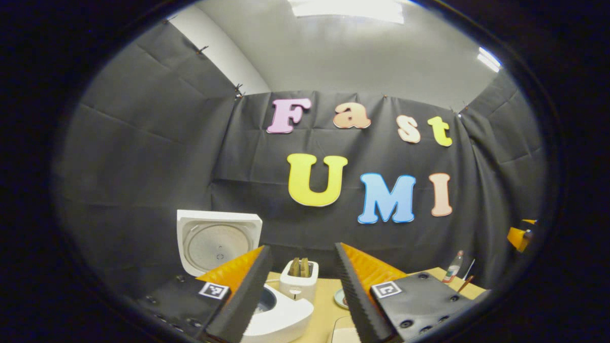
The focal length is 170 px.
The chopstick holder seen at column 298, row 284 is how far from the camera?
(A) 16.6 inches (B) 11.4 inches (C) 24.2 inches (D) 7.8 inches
(A)
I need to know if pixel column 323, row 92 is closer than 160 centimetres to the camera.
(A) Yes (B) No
(A)
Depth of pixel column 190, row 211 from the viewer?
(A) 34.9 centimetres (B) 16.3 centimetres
(A)
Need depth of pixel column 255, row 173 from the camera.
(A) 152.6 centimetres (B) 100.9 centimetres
(B)
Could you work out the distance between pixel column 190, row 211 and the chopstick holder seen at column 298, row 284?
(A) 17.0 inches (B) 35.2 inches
(A)
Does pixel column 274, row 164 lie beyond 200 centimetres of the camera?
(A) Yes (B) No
(B)
